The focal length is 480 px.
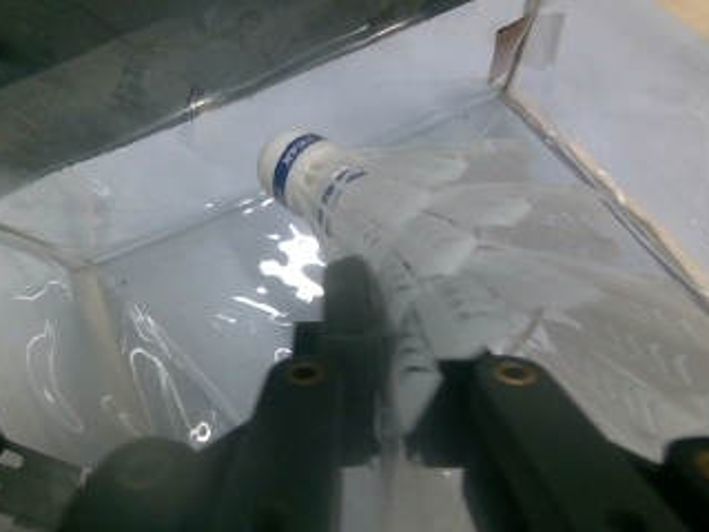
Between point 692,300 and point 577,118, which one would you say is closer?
point 692,300

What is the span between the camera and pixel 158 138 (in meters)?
0.258

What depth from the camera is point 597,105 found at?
270mm

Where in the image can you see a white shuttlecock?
(388, 238)

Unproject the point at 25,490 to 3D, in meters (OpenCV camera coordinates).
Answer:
(-0.078, 0.053, 0.110)

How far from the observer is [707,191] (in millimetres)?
245

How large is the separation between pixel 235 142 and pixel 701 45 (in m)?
0.281

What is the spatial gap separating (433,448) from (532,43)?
22.0cm

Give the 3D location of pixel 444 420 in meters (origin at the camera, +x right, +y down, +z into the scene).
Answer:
(0.014, 0.023, 0.073)

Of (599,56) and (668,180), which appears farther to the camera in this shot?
(599,56)

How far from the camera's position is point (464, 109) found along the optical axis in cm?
26.8

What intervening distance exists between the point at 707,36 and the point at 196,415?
37.9 centimetres

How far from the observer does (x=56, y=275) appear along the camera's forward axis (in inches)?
8.68

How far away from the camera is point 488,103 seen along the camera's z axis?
27.0 centimetres

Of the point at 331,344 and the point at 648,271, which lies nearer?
the point at 331,344

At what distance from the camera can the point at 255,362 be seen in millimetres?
203

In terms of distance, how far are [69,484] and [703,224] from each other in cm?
27.7

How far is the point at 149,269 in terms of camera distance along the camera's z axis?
0.223 m
